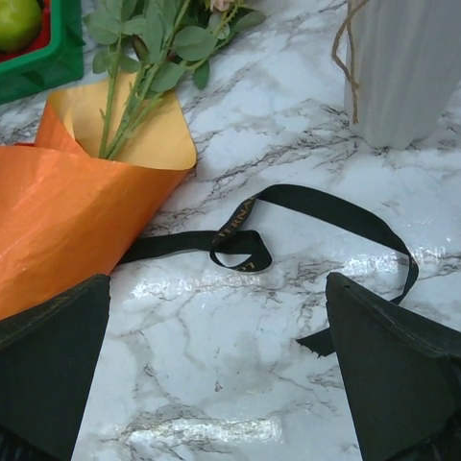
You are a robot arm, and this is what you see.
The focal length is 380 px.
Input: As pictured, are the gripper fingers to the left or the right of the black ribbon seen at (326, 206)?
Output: Left
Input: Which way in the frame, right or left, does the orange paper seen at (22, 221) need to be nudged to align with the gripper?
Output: Right
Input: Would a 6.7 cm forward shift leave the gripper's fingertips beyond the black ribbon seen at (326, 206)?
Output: No
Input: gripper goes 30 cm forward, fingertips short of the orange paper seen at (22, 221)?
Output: No
